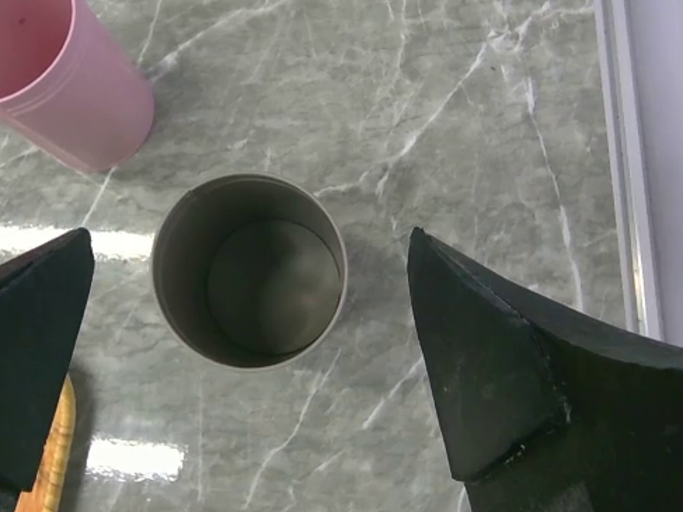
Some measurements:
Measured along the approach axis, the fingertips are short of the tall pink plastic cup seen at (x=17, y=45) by 27.2 centimeters.
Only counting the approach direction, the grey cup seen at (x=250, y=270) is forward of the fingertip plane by 14.0 centimeters.
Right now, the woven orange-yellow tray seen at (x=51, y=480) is 34.7 centimeters from the gripper tips.
